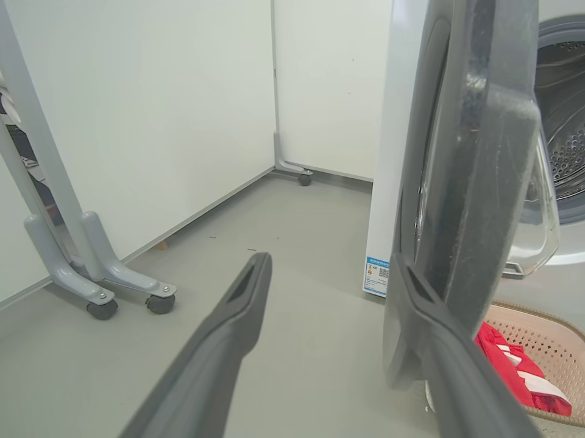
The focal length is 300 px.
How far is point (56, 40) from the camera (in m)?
0.553
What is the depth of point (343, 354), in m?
0.656
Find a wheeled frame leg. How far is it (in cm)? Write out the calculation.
Location: (101, 308)
Edge pixels: (24, 224), (110, 316)
Size in the image = sqrt((110 - 24)^2 + (316 - 224)^2) = 126 px
Physical size: about 29.1 cm
Distance from the camera = focal length * physical size / size in the image = 300 * 29.1 / 126 = 69.3 cm
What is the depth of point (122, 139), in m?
0.729
